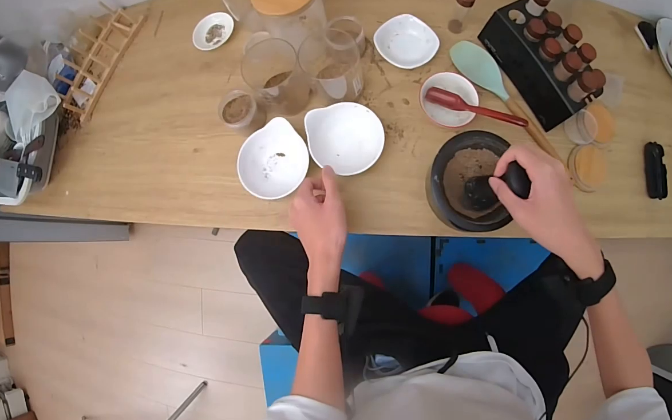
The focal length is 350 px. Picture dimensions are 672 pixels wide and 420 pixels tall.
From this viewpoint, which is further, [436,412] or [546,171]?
[436,412]

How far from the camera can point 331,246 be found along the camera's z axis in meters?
0.436

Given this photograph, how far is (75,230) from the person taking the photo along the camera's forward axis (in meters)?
1.292

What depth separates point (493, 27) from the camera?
0.482m

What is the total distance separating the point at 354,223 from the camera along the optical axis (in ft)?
1.794

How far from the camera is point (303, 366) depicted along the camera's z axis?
39.3cm

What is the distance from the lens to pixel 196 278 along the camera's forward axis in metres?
1.322

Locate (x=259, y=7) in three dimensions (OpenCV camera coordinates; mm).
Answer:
(-107, -278, 419)

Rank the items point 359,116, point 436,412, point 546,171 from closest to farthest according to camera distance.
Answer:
point 546,171 → point 436,412 → point 359,116

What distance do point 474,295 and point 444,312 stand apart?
0.185 metres

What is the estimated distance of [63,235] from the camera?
130.3 centimetres

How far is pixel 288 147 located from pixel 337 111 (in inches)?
3.86

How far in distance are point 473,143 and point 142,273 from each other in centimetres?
144.3

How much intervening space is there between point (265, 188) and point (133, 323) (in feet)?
4.259

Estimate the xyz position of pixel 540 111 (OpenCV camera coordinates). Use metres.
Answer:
(0.336, -0.163, 0.492)

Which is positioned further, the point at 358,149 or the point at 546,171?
the point at 358,149

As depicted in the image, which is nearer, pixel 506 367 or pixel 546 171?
pixel 546 171

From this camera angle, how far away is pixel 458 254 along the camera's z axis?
1.012 meters

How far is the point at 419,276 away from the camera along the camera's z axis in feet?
3.387

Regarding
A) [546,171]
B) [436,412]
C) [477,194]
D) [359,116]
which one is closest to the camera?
[546,171]

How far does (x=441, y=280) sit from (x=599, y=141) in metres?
0.659

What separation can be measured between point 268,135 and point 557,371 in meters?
0.648

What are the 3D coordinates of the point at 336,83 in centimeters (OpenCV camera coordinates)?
(0.0, -18.1, 47.9)
